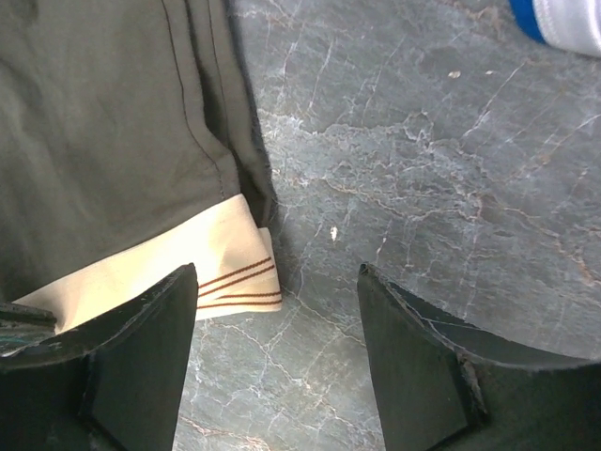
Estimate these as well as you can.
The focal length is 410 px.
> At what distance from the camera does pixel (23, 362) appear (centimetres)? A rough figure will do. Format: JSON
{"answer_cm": 6}
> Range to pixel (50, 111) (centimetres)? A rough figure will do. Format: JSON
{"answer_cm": 19}
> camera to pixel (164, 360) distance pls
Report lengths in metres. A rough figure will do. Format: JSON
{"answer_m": 0.10}
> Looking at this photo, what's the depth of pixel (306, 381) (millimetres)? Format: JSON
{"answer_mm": 180}
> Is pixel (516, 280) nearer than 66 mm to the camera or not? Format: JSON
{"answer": false}
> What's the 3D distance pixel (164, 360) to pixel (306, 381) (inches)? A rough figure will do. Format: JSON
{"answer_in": 4}
